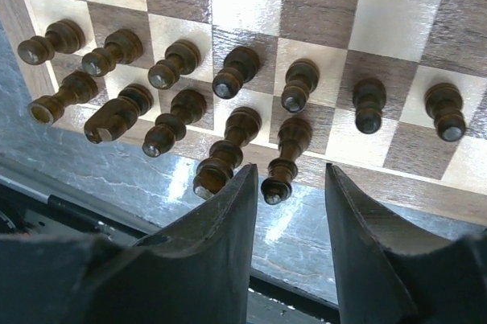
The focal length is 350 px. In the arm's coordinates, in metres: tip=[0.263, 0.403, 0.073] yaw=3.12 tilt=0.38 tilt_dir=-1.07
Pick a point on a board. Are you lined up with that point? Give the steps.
Board: at (421, 12)
Going straight down, the gripper lands at: (290, 172)
Offset right in the picture ≈ 0.046 m
Offset up in the picture ≈ 0.062 m
Picture right, in the arm's axes = (cos(yaw), sin(yaw)) = (cos(3.12), sin(3.12)) = (-1.000, 0.022)
Picture up, in the arm's axes = (-sin(yaw), cos(yaw)) = (-0.022, -1.000)
Move = offset right · picture right + offset up · picture up = 0.046 · (-1.000, 0.022) + 0.062 · (-0.022, -1.000) = (-0.047, -0.061) m
Goal = tip + move = (0.263, 0.403) + (-0.047, -0.061) = (0.216, 0.342) m
Distance to move = √((-0.047)² + (-0.061)²) = 0.077 m
Lined up (within 0.02 m)? 0.077 ≥ 0.02, so no
